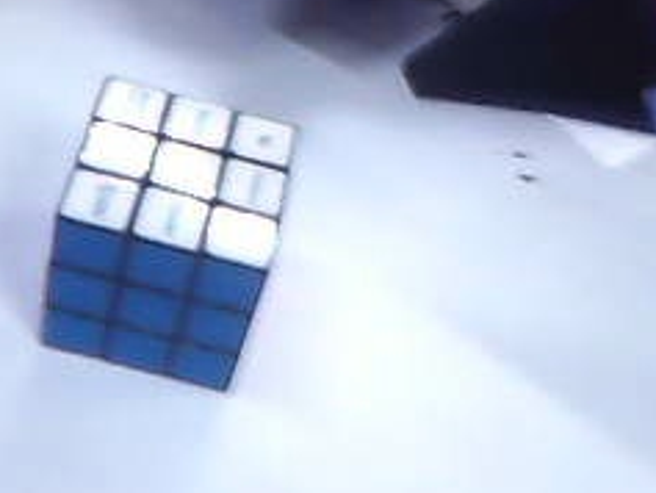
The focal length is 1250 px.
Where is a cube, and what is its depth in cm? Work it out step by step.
Position in the image: (170, 214)
Opposite edges: (130, 367), (202, 100)
Size in the image = √((202 − 130)² + (367 − 100)²) = 277 px
Actual size ≈ 7.8 cm
Depth = focal length × actual size / size in the image = 1250 × 7.8 / 277 = 35.2 cm
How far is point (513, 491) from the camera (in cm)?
36.4
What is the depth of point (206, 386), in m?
0.358
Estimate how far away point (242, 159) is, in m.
0.342
